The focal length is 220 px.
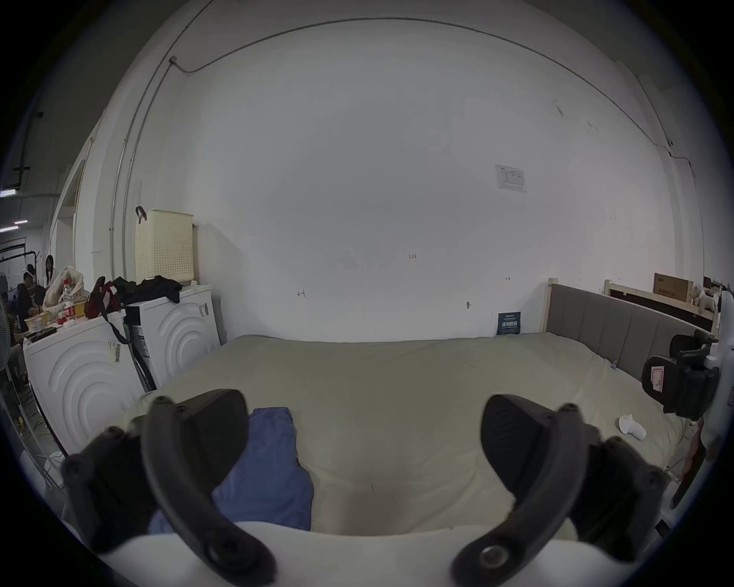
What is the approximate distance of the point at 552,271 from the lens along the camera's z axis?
3.630ft

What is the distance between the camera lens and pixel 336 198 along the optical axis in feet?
3.699

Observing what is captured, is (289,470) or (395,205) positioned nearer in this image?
(289,470)

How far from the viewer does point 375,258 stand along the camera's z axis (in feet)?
3.848

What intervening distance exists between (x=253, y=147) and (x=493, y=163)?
153.7 cm

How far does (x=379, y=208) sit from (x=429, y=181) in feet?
1.086

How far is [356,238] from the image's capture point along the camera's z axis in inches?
45.68

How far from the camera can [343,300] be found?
1.220 metres

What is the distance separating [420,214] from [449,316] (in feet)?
1.966

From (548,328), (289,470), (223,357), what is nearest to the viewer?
(289,470)

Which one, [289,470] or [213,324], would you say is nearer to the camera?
[289,470]

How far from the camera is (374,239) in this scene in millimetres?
1156

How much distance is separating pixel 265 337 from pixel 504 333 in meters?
1.511

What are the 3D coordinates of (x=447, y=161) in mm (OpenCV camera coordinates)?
(467, -777, 1051)

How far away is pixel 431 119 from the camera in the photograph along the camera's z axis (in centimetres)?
100.1

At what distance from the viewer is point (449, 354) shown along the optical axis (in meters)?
0.960

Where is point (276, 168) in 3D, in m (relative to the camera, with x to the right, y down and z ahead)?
(-0.557, -0.772, 1.105)

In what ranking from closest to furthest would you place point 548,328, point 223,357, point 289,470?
1. point 289,470
2. point 223,357
3. point 548,328

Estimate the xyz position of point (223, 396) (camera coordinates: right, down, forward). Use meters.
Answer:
(-0.057, 0.040, 0.068)

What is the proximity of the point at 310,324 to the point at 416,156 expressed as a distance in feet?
3.834

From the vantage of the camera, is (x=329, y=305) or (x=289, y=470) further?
(x=329, y=305)

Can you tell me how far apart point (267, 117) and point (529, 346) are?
213.0 cm

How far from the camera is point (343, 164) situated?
3.573 feet
